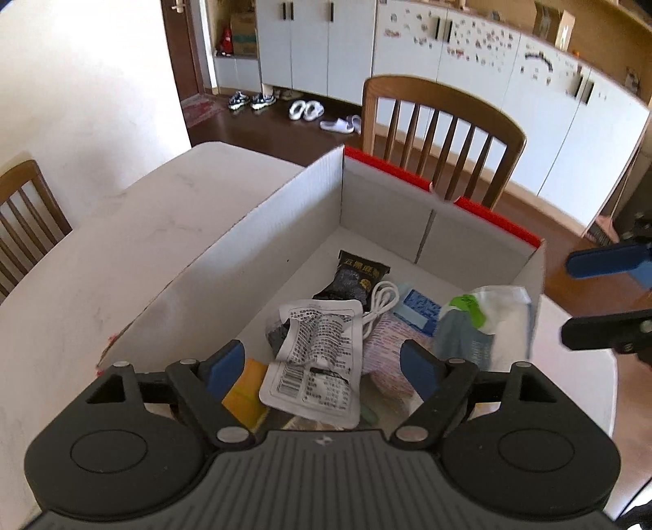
How far into the scene is the point at (123, 95), counting from the camera? In m, please. Number only. -> 0.75
What's the camera's distance to the point at (417, 208)? In m, please. Number only. -> 0.27
Looking at this photo, would you say the point at (251, 110) is nearer to the camera than the point at (563, 299)? -> nope
Check which of the point at (324, 46) and the point at (237, 96) is farther from the camera. -> point at (237, 96)
